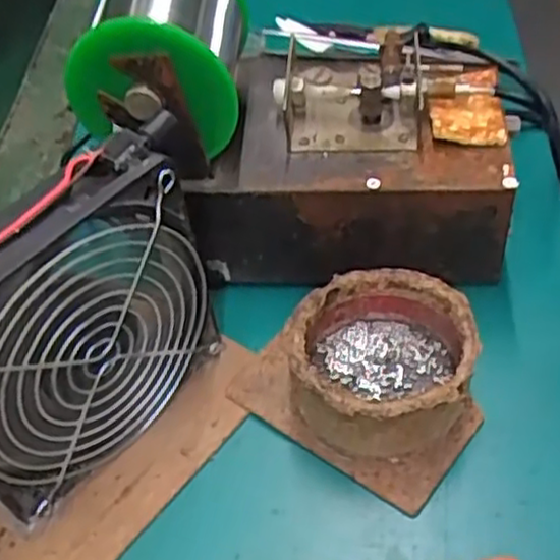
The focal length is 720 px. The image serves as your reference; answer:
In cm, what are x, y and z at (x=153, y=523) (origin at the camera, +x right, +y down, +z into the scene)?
(-5.4, 10.5, 30.9)

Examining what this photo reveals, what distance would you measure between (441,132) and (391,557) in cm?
19.8

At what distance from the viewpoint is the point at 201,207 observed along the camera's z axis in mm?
355

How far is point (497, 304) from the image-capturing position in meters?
0.37

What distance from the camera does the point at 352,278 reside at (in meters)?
0.34

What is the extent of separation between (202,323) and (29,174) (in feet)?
0.65

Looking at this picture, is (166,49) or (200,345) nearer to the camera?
(166,49)

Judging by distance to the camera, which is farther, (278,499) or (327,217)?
(327,217)

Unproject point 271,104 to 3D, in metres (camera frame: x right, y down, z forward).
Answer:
(-0.003, -0.086, 0.372)

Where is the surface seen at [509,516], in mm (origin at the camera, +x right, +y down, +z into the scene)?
(98, 101, 289)

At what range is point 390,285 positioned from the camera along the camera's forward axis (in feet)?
1.13

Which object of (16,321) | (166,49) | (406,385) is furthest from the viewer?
(406,385)

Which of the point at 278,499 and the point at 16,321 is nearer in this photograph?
the point at 16,321

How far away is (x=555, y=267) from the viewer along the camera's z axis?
0.39 m

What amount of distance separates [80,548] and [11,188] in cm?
24.7

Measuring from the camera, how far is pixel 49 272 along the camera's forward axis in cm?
25.4

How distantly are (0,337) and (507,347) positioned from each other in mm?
233

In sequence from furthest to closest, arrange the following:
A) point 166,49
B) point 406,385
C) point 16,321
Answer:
point 406,385
point 166,49
point 16,321

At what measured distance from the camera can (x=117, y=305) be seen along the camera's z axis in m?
0.29

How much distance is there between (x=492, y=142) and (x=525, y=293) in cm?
8.5

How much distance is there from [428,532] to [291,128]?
198 mm

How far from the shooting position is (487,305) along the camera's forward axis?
0.37 meters

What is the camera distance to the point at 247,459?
0.33m
